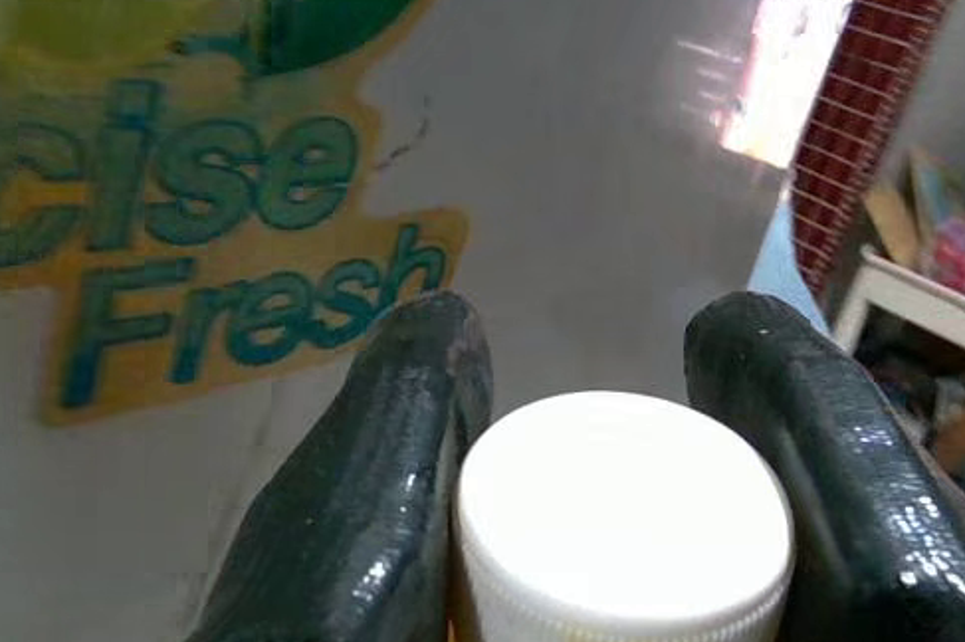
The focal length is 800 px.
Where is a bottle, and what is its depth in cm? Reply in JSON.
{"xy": [623, 553], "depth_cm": 6.1}
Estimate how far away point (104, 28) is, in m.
0.153
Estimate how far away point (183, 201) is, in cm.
18.1
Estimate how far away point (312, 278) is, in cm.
21.7
